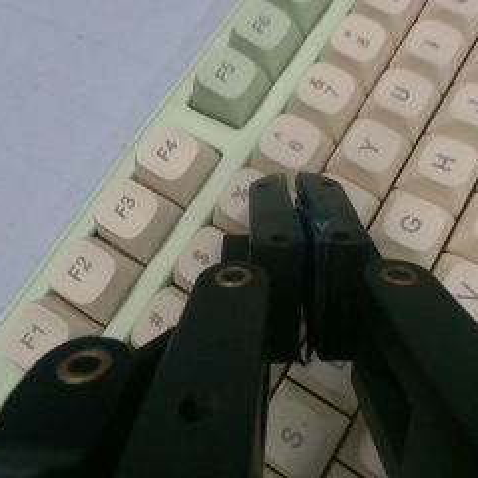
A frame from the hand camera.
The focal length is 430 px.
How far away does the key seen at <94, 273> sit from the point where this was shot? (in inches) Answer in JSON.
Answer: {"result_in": 4.2}
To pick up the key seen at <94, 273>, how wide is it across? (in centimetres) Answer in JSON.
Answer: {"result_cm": 2.0}
